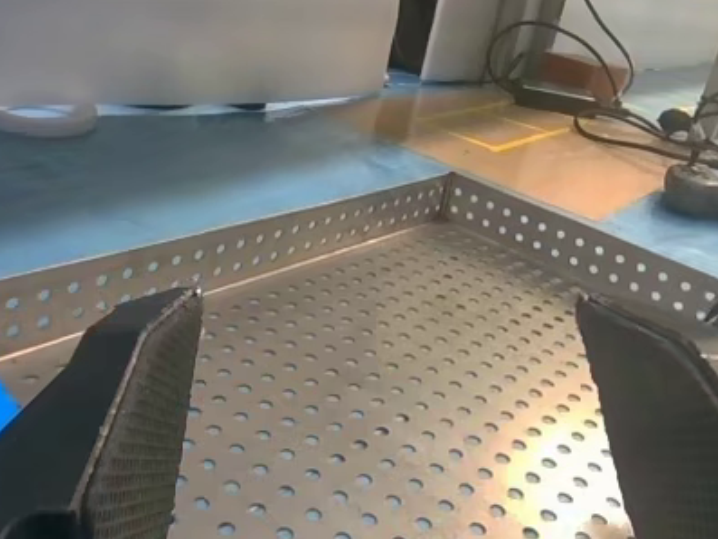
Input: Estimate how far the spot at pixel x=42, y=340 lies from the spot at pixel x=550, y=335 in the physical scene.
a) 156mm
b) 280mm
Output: b
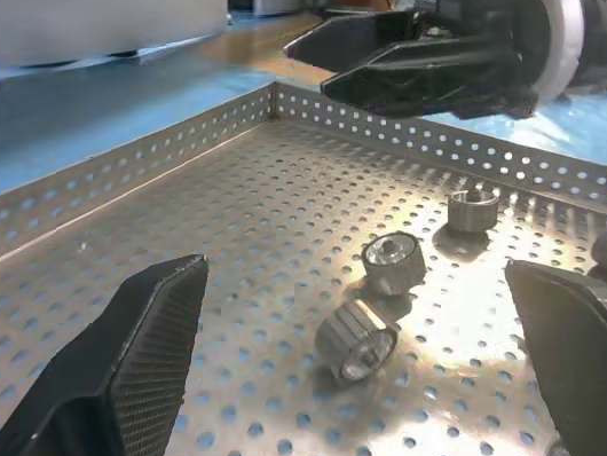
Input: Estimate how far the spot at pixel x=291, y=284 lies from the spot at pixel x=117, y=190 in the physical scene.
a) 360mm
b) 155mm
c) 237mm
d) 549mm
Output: b
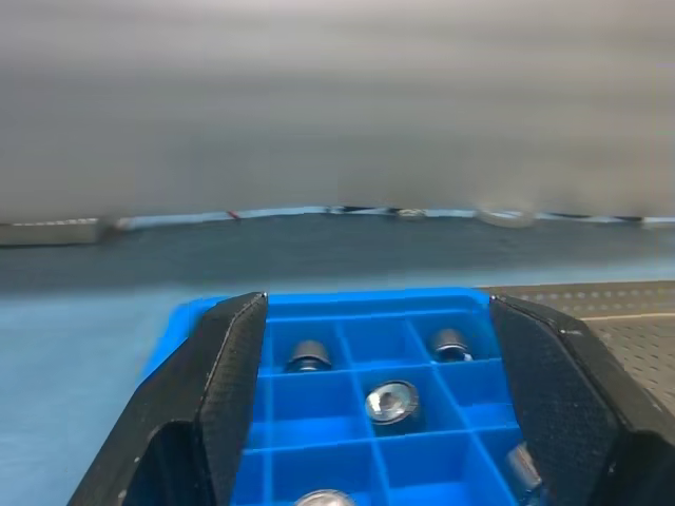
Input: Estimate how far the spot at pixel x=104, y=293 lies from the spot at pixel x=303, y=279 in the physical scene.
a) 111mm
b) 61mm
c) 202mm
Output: c
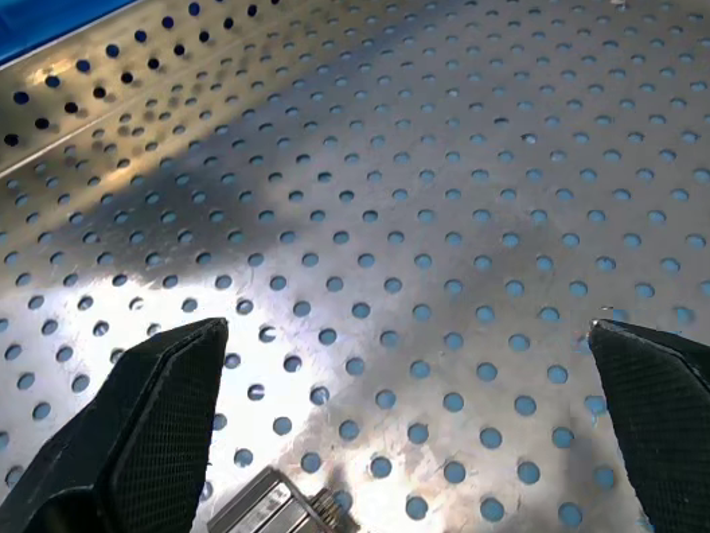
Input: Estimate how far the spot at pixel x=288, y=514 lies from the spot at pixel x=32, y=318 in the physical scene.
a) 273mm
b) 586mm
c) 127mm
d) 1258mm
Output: c
